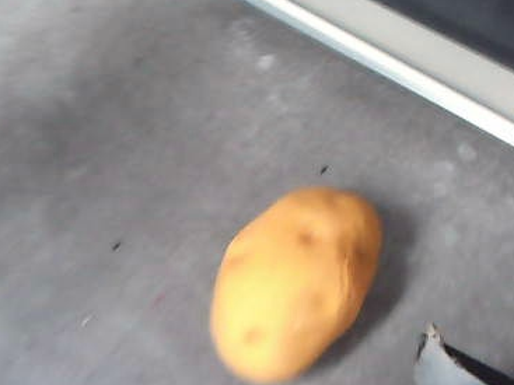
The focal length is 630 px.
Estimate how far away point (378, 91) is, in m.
0.340
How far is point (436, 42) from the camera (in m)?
0.269
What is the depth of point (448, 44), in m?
0.263
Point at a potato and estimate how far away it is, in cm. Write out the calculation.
Location: (297, 269)
Edges: (218, 352), (371, 205)
Size in the image = √((371 - 218)² + (352 - 205)²) = 212 px
Actual size ≈ 9.3 cm
Depth = focal length × actual size / size in the image = 630 × 9.3 / 212 = 27.6 cm
